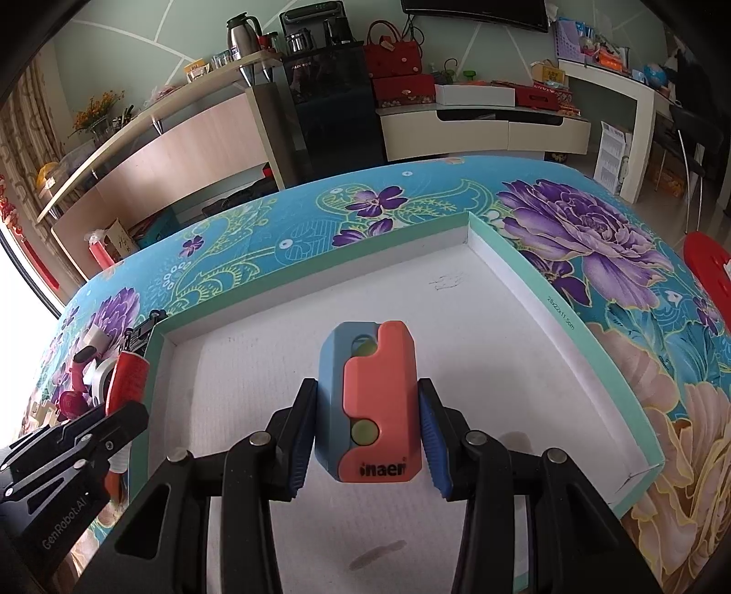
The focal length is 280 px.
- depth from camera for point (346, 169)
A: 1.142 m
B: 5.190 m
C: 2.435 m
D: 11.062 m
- A
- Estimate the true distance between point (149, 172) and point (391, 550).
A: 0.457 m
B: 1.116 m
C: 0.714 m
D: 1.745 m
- D
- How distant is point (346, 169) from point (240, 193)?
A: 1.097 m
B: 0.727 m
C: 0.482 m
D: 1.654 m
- C
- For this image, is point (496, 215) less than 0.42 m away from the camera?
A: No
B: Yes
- B
